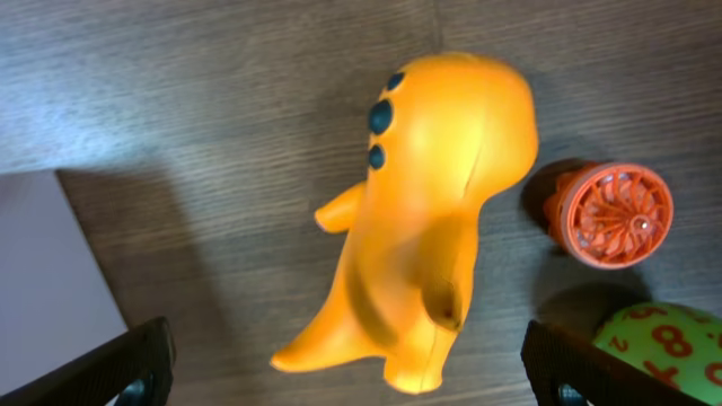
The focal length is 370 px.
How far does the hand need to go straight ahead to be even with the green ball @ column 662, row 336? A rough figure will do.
About 2 inches
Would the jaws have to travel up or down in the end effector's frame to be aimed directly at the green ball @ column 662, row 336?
Down
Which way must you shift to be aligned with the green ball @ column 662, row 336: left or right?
Right
